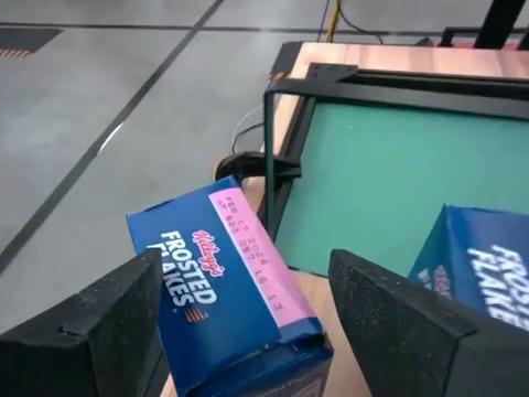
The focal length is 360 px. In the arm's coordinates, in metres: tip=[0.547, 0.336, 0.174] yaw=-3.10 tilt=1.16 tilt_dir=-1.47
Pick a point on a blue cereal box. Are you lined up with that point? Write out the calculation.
Blue cereal box: pixel (247, 347)
Going straight down, the gripper lands at: (247, 264)
Gap right in the image ≈ -0.002 m
Gap up in the image ≈ -0.025 m
Image right, in the arm's axes = (cos(yaw), sin(yaw)) = (cos(-3.10), sin(-3.10)) = (-0.999, -0.042)
Image up, in the arm's axes = (-sin(yaw), cos(yaw)) = (0.042, -0.999)
Move = gap right · image right + gap up · image up = -0.002 · (-0.999, -0.042) + (-0.025) · (0.042, -0.999) = (0.001, 0.025) m
New position = tip + move = (0.547, 0.336) + (0.001, 0.025) = (0.548, 0.361) m
Distance to move = √(0.001² + 0.025²) = 0.025 m
Lined up (within 0.02 m)? 0.025 ≥ 0.02, so no
